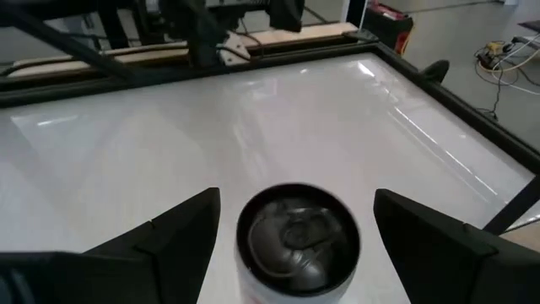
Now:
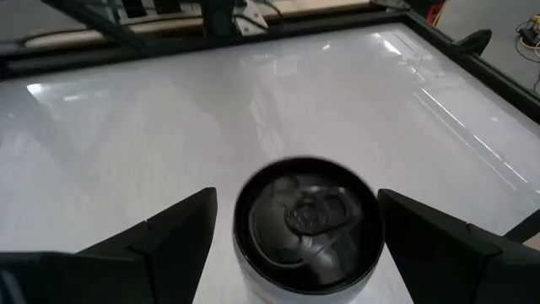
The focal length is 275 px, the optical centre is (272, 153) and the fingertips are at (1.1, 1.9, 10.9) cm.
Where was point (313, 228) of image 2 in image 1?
[302, 243]
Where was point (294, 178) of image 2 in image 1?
[284, 202]
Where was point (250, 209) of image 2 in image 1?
[248, 229]
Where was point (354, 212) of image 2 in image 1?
[335, 228]
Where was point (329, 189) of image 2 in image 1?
[314, 210]
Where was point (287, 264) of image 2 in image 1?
[281, 274]
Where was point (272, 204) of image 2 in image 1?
[267, 225]
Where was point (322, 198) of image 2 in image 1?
[308, 217]
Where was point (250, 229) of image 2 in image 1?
[249, 245]
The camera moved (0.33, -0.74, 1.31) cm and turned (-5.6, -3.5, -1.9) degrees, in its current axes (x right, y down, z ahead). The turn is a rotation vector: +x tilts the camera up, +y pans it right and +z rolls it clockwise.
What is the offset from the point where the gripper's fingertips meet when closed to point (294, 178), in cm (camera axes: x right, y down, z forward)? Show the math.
In image 1: (284, 202)
Lens distortion: small
With the camera's turn undone = (284, 202) rotated by (5.6, 3.5, 1.9) degrees = (299, 175)
Disparity in x = 299 - 294 = 5 px, too small to triangulate
Estimated depth ≈ 10.8 cm
Right of the camera = (x - centre x) · depth / focal length = (294 - 272) · 10.8 / 275 = 0.9 cm
Down from the camera = (y - centre y) · depth / focal length = (178 - 153) · 10.8 / 275 = 1.0 cm
Offset = (right, down, depth) - fingertips = (0.9, 1.0, 10.8) - (1.1, 1.9, 10.9) = (-0.2, -0.9, -0.1) cm
Is that point where the fingertips would close? yes
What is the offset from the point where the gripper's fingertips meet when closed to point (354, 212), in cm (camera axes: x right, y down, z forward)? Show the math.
In image 1: (335, 228)
Lens distortion: small
With the camera's turn undone = (335, 228) rotated by (5.6, 3.5, 1.9) degrees = (349, 203)
Disparity in y = 203 - 212 = -9 px, too small to triangulate
Estimated depth ≈ 10.0 cm
Right of the camera = (x - centre x) · depth / focal length = (354 - 272) · 10.0 / 275 = 3.0 cm
Down from the camera = (y - centre y) · depth / focal length = (212 - 153) · 10.0 / 275 = 2.1 cm
Offset = (right, down, depth) - fingertips = (3.0, 2.1, 10.0) - (1.1, 1.9, 10.9) = (1.9, 0.2, -0.9) cm
Is that point where the fingertips would close? yes
